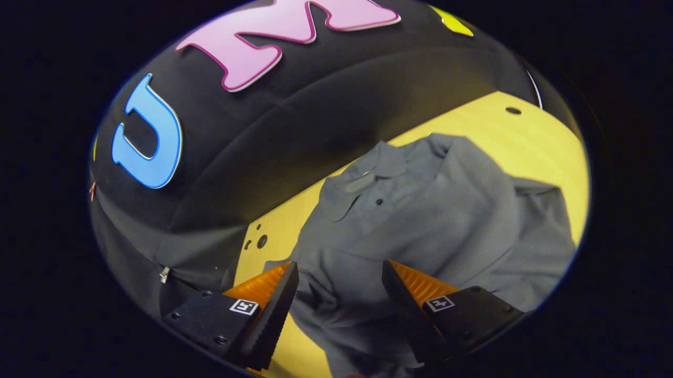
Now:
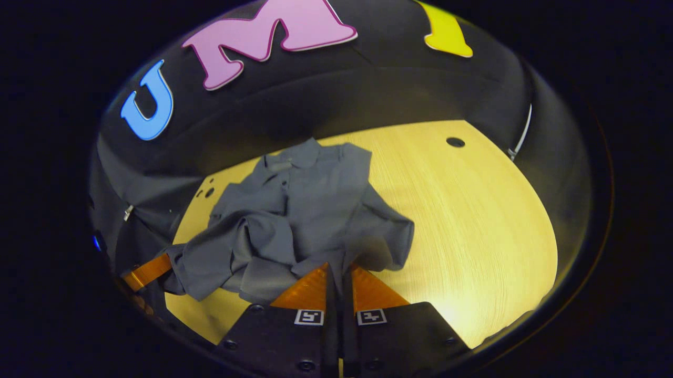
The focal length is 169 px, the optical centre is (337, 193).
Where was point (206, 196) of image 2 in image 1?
[258, 246]
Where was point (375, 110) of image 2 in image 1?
[439, 94]
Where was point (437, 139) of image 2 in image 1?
[501, 112]
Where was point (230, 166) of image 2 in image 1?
[279, 204]
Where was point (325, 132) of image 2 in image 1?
[395, 131]
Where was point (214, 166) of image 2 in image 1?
[258, 209]
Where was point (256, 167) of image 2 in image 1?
[322, 194]
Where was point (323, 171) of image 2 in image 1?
[432, 170]
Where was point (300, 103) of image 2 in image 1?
[365, 94]
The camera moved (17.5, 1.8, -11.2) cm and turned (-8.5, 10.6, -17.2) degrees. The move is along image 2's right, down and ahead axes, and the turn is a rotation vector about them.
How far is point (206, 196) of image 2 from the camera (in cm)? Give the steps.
Match in image 1: (258, 246)
Lens distortion: too large to triangulate
Depth ≈ 53.4 cm
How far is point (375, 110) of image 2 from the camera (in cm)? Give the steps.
Match in image 1: (439, 94)
Lens distortion: too large to triangulate
Depth ≈ 42.5 cm
